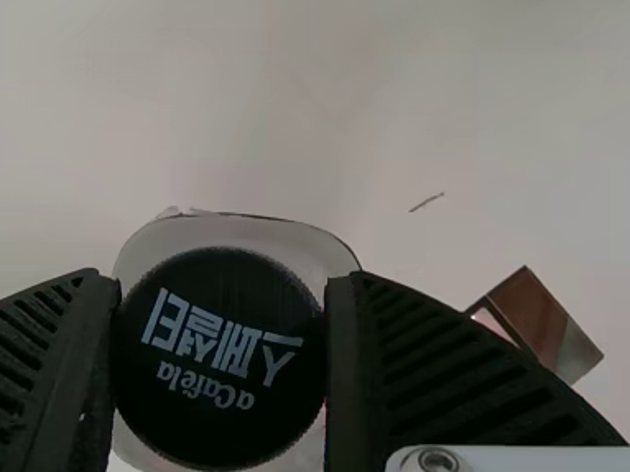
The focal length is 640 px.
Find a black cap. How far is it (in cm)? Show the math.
Pixel: (219, 360)
Edge pixels: (217, 249), (217, 469)
Span in pixels = 469 - 249 = 220 px
True span ≈ 3.8 cm
Distance = focal length * true span / span in pixels = 640 * 3.8 / 220 = 11.1 cm
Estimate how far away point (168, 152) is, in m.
0.345
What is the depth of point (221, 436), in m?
0.111
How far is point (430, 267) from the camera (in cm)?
33.1
